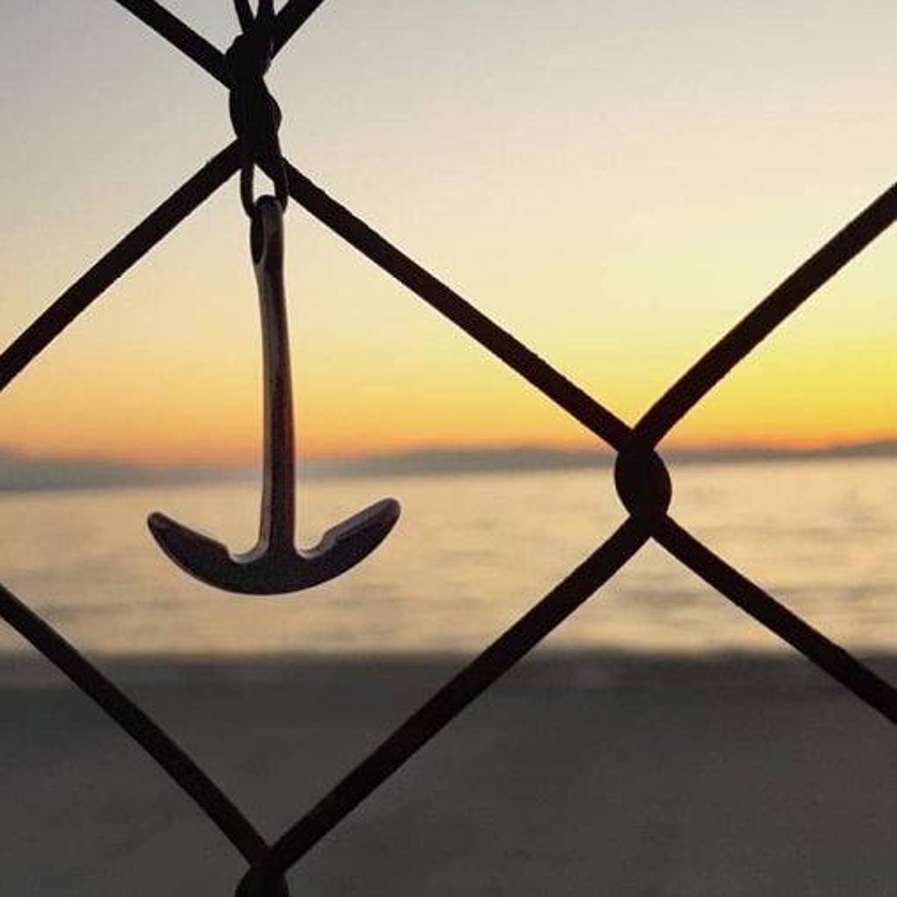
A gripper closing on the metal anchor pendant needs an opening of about 0.02 m.
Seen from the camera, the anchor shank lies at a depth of 0.24 m.
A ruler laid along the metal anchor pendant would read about 0.04 m.
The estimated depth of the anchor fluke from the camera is 0.24 m.
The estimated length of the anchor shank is 0.03 m.
